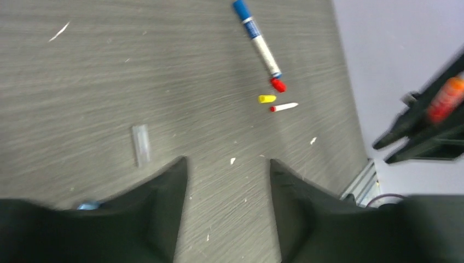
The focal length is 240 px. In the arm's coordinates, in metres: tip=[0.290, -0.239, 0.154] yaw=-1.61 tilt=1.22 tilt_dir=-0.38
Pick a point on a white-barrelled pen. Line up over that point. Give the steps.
White-barrelled pen: at (285, 106)
Going straight down, the gripper lands at: (142, 171)
Offset right in the image ≈ 0.250 m
Offset up in the image ≈ 0.125 m
Image right, in the arm's axes = (cos(yaw), sin(yaw)) = (cos(-1.61), sin(-1.61)) = (-0.039, -0.999)
Image up, in the arm's axes = (-sin(yaw), cos(yaw)) = (0.999, -0.039)
Move = offset right · image right + offset up · image up = 0.250 · (-0.039, -0.999) + 0.125 · (0.999, -0.039) = (0.115, -0.255) m
Target = tip + move = (0.290, -0.239) + (0.115, -0.255) = (0.405, -0.494) m
Length of the move = √(0.115² + (-0.255)²) = 0.280 m
Already lined up (within 0.02 m)? 0.280 ≥ 0.02, so no
